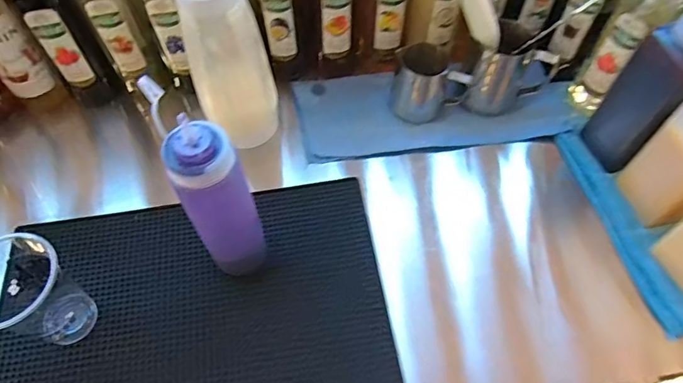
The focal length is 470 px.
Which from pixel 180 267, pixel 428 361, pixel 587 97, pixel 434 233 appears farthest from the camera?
pixel 434 233

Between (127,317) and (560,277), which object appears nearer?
(127,317)

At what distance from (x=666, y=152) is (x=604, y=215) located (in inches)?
4.14

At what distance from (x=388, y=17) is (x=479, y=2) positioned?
0.12m

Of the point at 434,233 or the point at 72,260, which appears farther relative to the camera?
the point at 434,233

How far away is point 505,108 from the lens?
2.299ft

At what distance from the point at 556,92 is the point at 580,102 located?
4.0cm

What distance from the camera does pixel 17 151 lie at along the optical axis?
0.78 m

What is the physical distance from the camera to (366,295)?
561mm

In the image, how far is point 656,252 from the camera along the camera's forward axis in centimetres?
56.0

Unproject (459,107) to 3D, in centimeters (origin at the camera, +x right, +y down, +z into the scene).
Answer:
(17.4, -12.4, 69.4)

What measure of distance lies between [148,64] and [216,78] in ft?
0.65

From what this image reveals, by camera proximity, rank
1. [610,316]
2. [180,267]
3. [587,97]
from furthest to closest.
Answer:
1. [610,316]
2. [587,97]
3. [180,267]

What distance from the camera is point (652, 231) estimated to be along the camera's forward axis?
586 millimetres

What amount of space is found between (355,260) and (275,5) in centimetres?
34.7

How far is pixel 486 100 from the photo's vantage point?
0.68m

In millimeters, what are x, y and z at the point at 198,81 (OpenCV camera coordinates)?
(-176, -135, 576)

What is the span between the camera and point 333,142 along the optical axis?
2.191 feet

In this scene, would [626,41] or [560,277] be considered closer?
[626,41]

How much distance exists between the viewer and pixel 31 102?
2.324 feet

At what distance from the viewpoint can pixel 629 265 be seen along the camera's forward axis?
22.58 inches

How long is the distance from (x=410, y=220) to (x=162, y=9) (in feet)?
2.95

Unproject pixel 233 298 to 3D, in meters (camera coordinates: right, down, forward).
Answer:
(-0.137, 0.135, 0.592)
